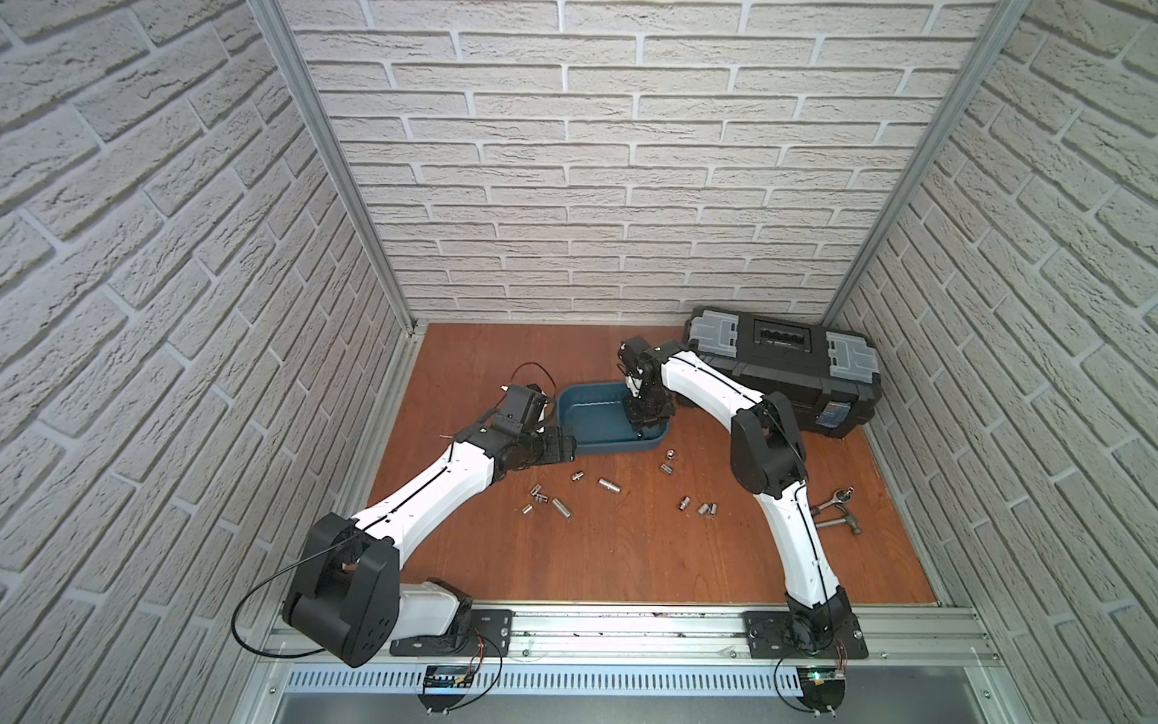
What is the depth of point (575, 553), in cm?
84.5
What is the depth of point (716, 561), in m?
0.840
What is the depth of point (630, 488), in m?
0.932
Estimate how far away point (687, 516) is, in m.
0.891
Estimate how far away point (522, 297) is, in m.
1.204
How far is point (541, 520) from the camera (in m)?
0.884
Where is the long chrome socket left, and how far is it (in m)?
(559, 505), 0.892 m
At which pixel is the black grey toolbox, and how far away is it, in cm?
(818, 365), 91.2 cm
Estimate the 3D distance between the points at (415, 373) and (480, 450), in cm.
63.0
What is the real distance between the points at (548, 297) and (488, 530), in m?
0.621
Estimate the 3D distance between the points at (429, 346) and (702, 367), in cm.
78.3
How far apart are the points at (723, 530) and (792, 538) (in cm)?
25.9
